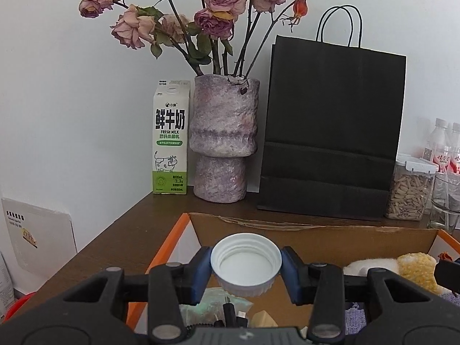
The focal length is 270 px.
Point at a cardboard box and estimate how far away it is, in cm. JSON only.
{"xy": [171, 96], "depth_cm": 49.8}
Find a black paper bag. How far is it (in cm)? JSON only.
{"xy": [335, 101], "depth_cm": 45.8}
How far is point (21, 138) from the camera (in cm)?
66.6
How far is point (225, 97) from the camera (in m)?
0.459
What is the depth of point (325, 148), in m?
0.479
